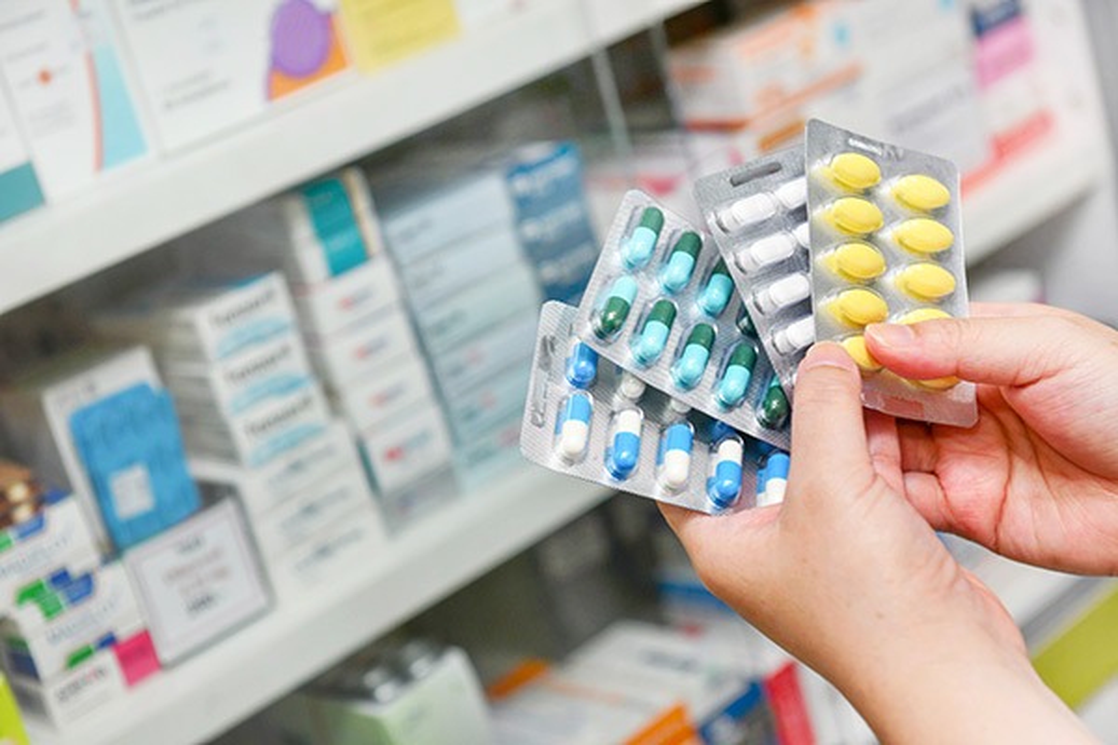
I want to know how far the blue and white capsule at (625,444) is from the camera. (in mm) Estimated at 786 millimetres.
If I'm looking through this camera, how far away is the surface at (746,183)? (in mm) It's roughly 806 millimetres from the lens.
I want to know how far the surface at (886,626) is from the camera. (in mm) Its depth is about 722 millimetres.
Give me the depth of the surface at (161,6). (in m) Around 0.891 metres.
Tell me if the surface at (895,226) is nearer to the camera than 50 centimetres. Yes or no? no
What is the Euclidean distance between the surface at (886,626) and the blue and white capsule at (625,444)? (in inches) Looks like 4.4 inches.
